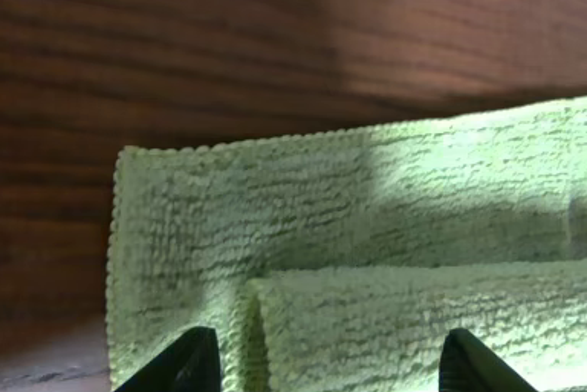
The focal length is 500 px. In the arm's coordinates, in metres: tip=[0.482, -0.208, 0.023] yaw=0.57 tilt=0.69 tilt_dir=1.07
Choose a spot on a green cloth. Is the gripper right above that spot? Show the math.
Green cloth: at (570, 178)
Going straight down, the gripper lands at: (299, 338)
Gap right in the image ≈ 0.124 m
Gap up in the image ≈ 0.021 m
Image right, in the arm's axes = (cos(yaw), sin(yaw)) = (cos(0.57), sin(0.57)) = (0.842, 0.540)
Image up, in the arm's axes = (-sin(yaw), cos(yaw)) = (-0.540, 0.842)
Move = gap right · image right + gap up · image up = 0.124 · (0.842, 0.540) + 0.021 · (-0.540, 0.842) = (0.093, 0.085) m
Goal = tip + move = (0.482, -0.208) + (0.093, 0.085) = (0.575, -0.123) m
Length of the move = √(0.093² + 0.085²) = 0.126 m
Lined up (within 0.02 m)? 0.126 ≥ 0.02, so no
